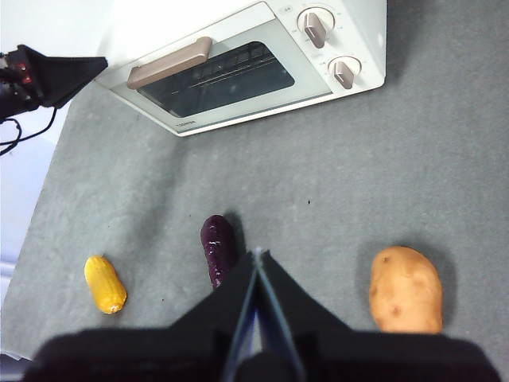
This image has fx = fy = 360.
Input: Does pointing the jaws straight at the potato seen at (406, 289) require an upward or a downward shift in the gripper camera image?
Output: down
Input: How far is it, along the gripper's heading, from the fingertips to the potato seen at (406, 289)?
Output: 15.3 centimeters
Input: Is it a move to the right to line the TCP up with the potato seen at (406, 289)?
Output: yes
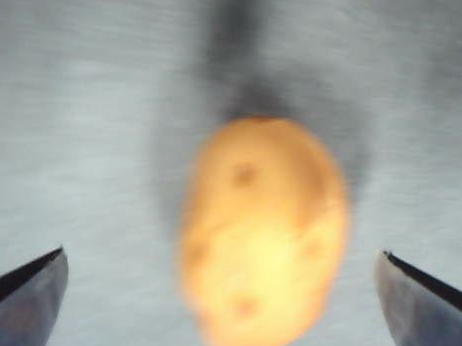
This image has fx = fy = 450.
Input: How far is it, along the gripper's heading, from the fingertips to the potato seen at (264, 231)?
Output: 2.4 centimeters
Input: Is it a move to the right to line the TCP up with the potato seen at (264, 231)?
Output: yes
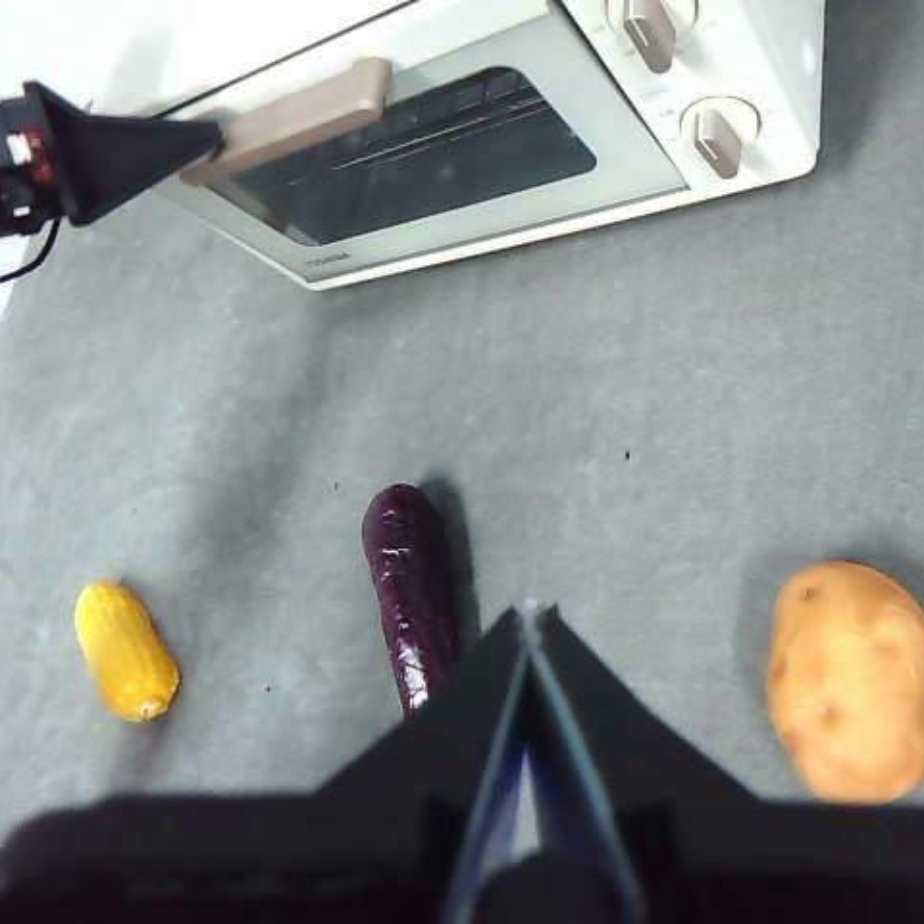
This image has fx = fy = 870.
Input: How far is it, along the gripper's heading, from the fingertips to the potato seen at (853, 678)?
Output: 15.6 centimeters
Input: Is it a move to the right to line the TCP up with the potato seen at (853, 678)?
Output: yes
